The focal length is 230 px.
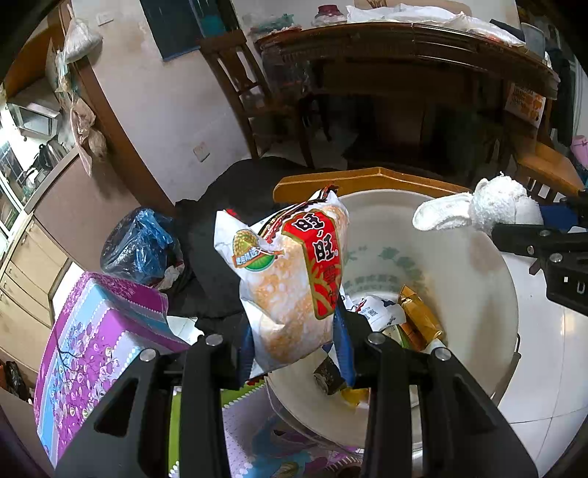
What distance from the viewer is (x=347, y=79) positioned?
1.665ft

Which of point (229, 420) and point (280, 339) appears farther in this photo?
point (229, 420)

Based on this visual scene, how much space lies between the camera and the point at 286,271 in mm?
84

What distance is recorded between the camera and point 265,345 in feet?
0.284

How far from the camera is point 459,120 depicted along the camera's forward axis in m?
0.749

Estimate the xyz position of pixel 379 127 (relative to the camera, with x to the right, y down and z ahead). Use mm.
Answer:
(377, -528, 879)

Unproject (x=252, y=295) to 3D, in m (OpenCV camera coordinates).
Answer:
(-0.017, 0.020, 0.085)

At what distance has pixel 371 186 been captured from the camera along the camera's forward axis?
26.5 centimetres

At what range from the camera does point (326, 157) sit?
4.276 ft

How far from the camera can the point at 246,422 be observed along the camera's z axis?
17.8 cm

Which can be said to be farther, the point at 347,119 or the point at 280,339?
the point at 347,119

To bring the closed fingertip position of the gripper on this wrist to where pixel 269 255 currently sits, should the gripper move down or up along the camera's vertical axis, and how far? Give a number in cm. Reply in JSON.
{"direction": "up", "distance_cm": 3.0}

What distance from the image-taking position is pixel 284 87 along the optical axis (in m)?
1.230

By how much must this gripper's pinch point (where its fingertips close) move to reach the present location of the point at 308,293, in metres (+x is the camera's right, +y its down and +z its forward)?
(0.005, -0.015, -0.042)

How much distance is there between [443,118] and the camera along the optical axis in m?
0.781

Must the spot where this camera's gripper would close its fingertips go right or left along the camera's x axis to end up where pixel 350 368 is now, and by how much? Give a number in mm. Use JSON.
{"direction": "right", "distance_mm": 19}

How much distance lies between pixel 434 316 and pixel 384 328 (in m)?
0.086

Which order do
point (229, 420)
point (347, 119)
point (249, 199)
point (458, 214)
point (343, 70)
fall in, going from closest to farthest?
point (458, 214)
point (229, 420)
point (343, 70)
point (249, 199)
point (347, 119)

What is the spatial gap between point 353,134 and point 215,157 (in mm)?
883

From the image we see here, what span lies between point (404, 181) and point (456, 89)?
0.440 meters

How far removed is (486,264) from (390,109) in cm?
86.3

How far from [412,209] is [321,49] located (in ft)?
1.338

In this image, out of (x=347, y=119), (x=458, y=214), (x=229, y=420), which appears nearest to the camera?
(x=458, y=214)

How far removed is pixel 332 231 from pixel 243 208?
0.826 meters

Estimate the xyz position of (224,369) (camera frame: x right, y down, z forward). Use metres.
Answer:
(-0.024, 0.042, 0.065)

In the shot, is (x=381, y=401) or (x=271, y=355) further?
(x=271, y=355)

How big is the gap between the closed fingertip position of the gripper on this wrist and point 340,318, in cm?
4.3
